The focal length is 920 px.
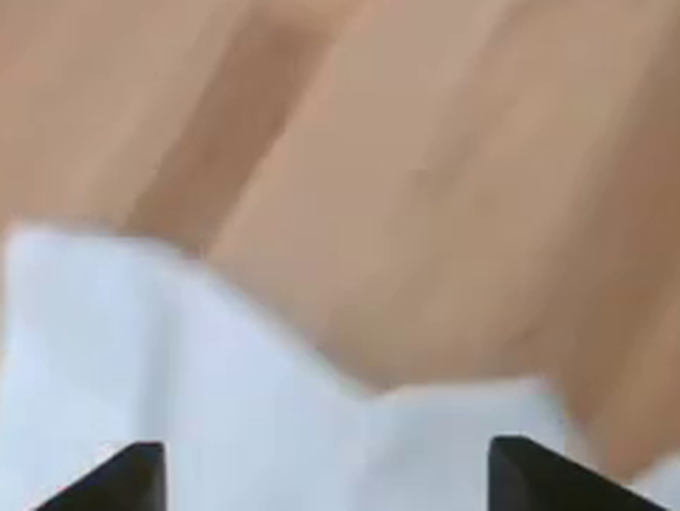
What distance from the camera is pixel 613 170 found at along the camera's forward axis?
0.297 metres

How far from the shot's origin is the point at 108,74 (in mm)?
304

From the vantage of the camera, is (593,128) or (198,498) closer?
(198,498)

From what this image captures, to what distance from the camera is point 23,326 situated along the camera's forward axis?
0.902 ft

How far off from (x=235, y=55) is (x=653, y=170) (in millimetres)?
138

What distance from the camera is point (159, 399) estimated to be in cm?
26.2

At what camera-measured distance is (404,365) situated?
0.274m

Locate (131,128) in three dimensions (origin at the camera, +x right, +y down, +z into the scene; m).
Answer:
(-0.069, -0.041, 0.298)

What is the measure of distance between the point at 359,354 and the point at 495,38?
0.374ft

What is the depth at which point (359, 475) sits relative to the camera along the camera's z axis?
241 mm

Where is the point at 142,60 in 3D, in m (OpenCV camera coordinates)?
(-0.066, -0.065, 0.305)

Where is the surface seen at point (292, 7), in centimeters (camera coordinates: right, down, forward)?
(-1.7, -8.2, 31.2)

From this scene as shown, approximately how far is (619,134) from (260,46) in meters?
0.118

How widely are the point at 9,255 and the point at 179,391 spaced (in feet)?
0.241

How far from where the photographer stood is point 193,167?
0.293 meters

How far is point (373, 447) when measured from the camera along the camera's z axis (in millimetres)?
244

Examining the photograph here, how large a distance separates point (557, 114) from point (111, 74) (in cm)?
14.5

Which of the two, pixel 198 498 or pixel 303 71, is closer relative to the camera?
pixel 198 498

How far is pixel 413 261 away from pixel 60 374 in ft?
0.370

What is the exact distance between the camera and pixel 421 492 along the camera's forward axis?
24.4 cm

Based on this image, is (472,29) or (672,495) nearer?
(672,495)
